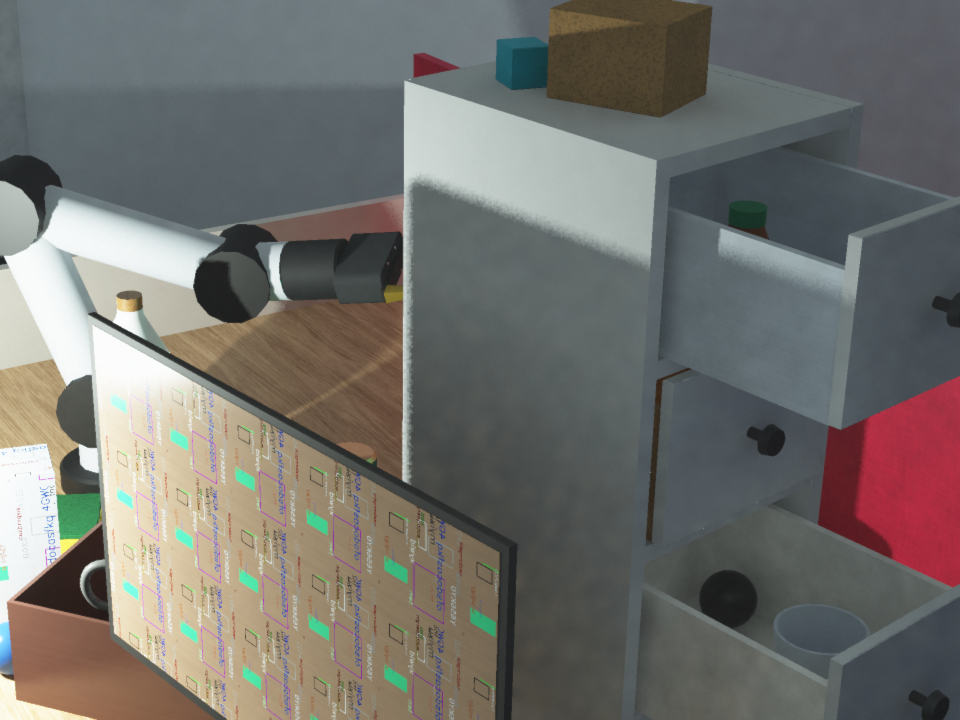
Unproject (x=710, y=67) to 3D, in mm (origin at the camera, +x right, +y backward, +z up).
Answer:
(207, -1610, 263)

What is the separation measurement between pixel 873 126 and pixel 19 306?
2.131 meters

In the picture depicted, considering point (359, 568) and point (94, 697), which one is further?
point (94, 697)

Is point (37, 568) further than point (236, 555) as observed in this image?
Yes

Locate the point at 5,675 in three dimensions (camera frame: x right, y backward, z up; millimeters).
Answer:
(-511, -1926, -340)

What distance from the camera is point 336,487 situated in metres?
1.408

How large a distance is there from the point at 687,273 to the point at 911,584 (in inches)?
14.90

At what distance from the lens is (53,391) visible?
2.594 metres

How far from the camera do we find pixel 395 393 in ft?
8.573

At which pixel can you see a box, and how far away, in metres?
(629,54), 1.451 metres

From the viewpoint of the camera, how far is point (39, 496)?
1.946m

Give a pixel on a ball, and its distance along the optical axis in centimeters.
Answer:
[728,598], 166.0 centimeters

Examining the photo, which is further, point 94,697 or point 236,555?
point 94,697

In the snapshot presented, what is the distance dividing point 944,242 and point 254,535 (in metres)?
0.617

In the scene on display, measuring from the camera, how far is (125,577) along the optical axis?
67.82 inches

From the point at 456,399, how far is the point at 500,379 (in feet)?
0.226

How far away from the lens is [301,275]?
220.0 centimetres

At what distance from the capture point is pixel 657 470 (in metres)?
1.469

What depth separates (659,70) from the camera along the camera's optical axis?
1.442m
